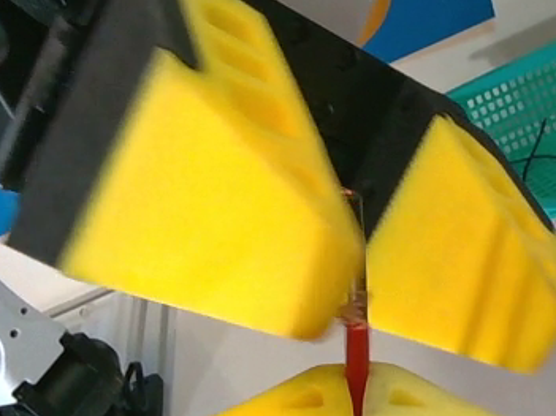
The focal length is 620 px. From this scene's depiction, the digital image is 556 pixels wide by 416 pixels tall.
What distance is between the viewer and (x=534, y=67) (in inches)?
25.91

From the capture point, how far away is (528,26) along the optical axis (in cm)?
74.0

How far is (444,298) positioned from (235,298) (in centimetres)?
5.9

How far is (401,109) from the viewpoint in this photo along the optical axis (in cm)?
15.9

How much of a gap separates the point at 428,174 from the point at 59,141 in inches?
3.00

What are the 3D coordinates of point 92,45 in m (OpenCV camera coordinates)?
(-0.032, -0.028, 0.111)

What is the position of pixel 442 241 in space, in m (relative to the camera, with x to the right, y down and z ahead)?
(0.035, 0.007, 0.130)

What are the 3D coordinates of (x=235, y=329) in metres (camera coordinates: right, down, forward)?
(-0.043, 0.128, 0.674)

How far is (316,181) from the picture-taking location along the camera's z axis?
0.275ft

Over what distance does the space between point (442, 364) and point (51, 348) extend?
12.21 inches

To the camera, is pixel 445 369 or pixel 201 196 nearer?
pixel 201 196

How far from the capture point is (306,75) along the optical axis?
14.9cm

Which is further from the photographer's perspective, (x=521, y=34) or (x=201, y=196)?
(x=521, y=34)

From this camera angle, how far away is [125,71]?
94 mm

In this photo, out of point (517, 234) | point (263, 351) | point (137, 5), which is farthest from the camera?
point (263, 351)

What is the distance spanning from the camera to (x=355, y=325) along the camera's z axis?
0.081 metres

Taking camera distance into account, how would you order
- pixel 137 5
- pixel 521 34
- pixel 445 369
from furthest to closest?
pixel 521 34 > pixel 445 369 > pixel 137 5

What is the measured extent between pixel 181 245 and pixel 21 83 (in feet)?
0.554

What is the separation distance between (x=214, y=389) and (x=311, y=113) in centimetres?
50.6

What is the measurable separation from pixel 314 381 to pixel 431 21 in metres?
0.709

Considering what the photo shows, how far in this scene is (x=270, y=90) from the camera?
0.311ft

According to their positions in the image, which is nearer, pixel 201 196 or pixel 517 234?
pixel 201 196

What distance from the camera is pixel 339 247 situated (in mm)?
78
